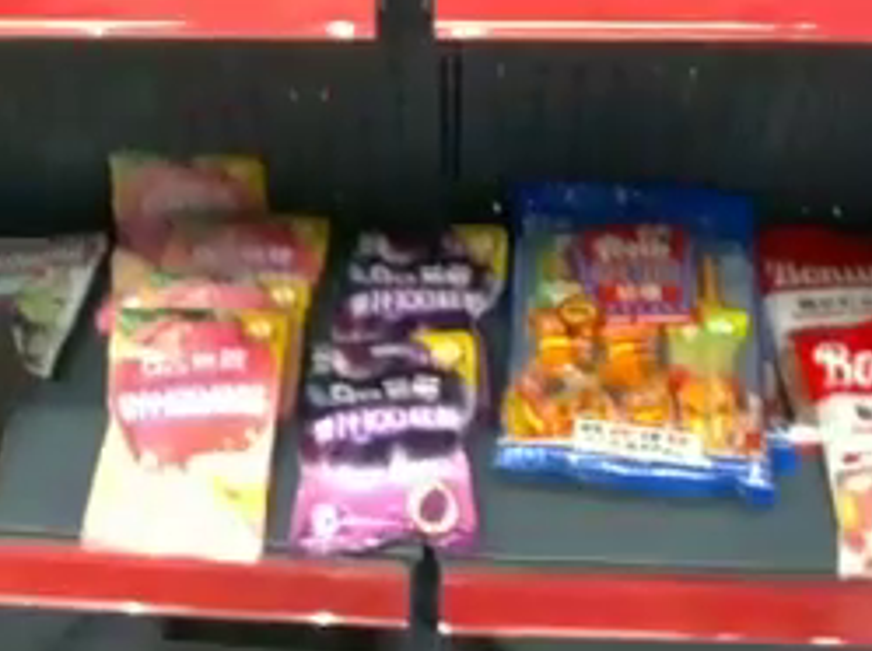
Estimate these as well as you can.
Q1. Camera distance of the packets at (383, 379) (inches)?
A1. The camera is separated from the packets at (383, 379) by 28.3 in.

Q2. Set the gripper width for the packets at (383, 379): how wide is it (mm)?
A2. In reality, the packets at (383, 379) is 113 mm wide.

